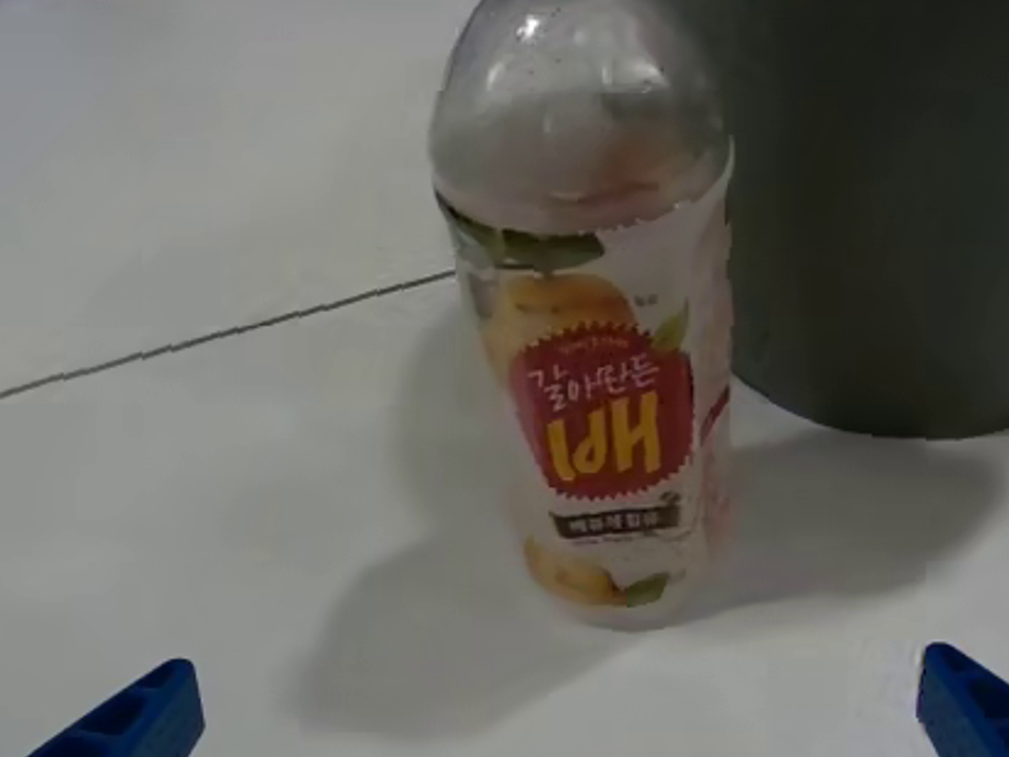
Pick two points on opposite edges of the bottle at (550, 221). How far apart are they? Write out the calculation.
Real size ≈ 6.3 cm
Opposite edges: (454, 244), (728, 179)
Size in the image = √((728 - 454)² + (244 - 179)²) = 282 px
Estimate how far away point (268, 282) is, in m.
0.45
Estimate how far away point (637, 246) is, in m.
0.20
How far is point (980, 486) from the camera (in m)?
0.32
